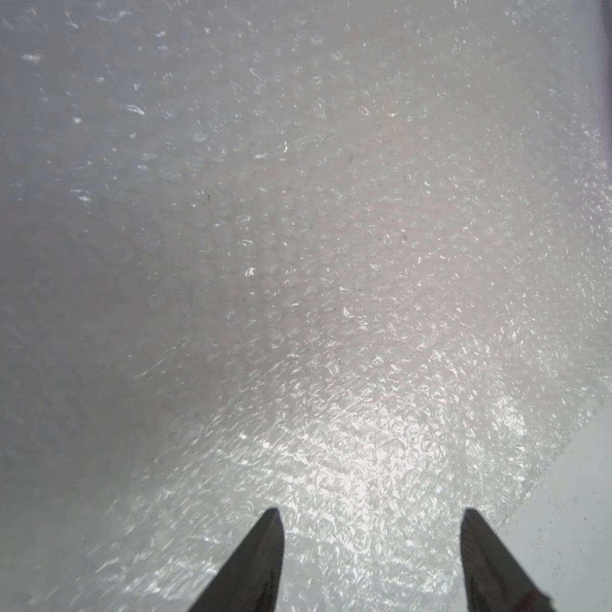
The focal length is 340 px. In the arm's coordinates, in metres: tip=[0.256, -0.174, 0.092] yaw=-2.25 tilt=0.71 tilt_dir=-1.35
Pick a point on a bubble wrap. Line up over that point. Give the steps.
Bubble wrap: pixel (239, 262)
Where the gripper would land: (265, 439)
Gap right in the picture ≈ -0.014 m
Gap up in the picture ≈ 0.075 m
Picture right, in the arm's axes = (cos(yaw), sin(yaw)) = (cos(-2.25), sin(-2.25)) = (-0.628, -0.778)
Picture up, in the arm's axes = (-sin(yaw), cos(yaw)) = (0.778, -0.628)
Move = gap right · picture right + gap up · picture up = -0.014 · (-0.628, -0.778) + 0.075 · (0.778, -0.628) = (0.067, -0.036) m
New position = tip + move = (0.256, -0.174) + (0.067, -0.036) = (0.323, -0.210) m
Length of the move = √(0.067² + (-0.036)²) = 0.076 m
Lined up already (within 0.02 m)? 0.076 ≥ 0.02, so no
